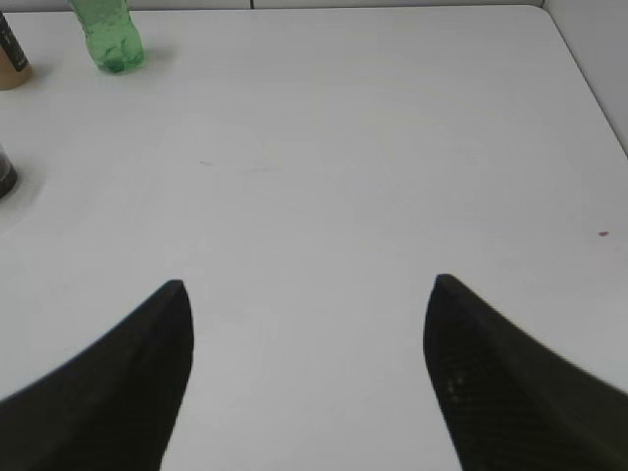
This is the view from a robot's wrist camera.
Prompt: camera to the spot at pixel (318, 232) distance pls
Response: About 41.8 cm.

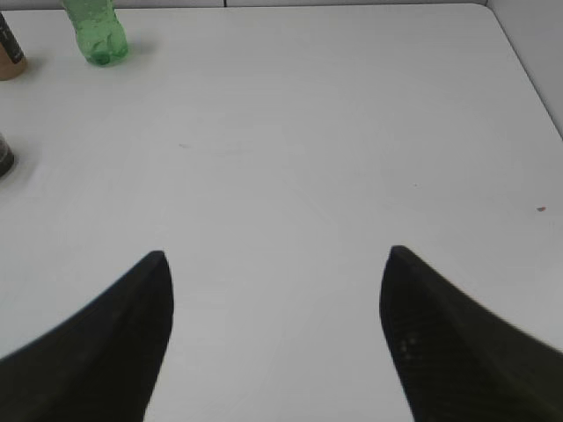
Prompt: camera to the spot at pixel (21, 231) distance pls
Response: About 40.8 cm.

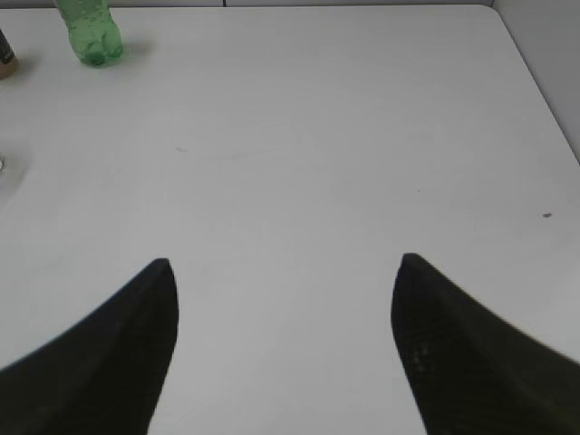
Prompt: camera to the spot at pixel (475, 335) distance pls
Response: About 8.2 cm.

